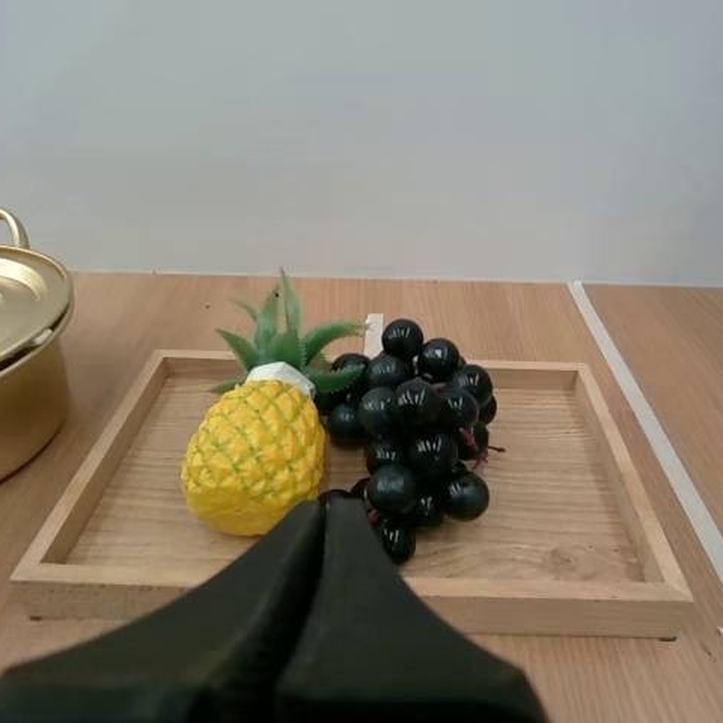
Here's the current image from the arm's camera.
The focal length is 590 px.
the grapes grip opening: 2 cm.
